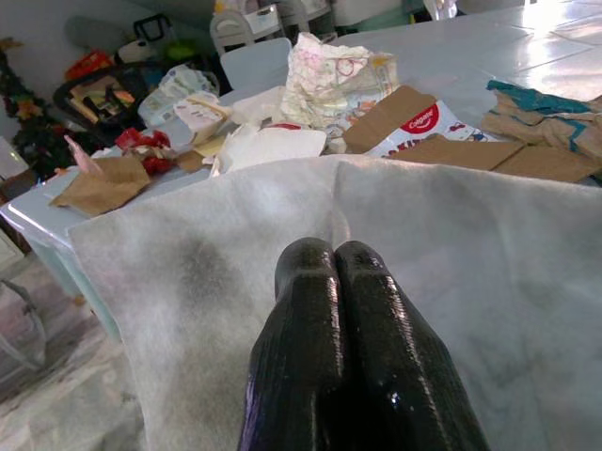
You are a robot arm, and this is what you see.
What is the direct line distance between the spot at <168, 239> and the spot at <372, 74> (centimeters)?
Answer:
~27.6cm
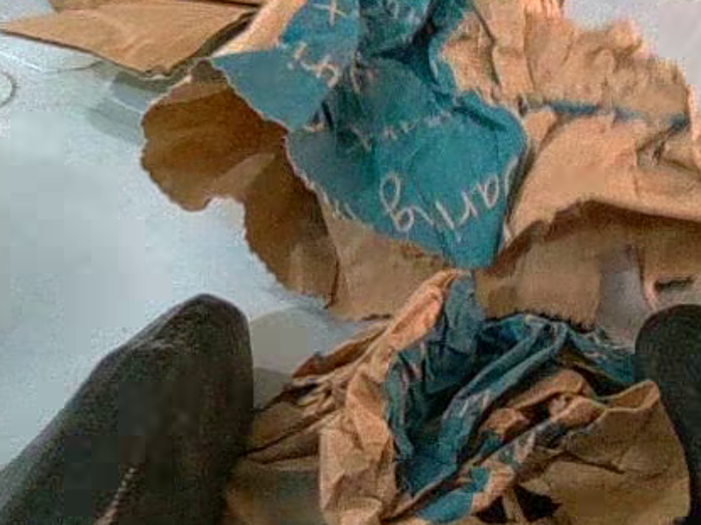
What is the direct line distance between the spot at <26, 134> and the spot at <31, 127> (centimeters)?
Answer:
~0.2cm
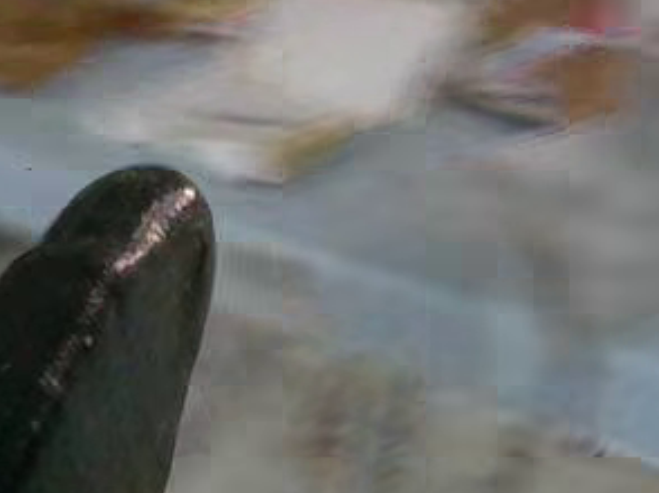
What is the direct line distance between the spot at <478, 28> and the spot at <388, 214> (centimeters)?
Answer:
~17.6cm
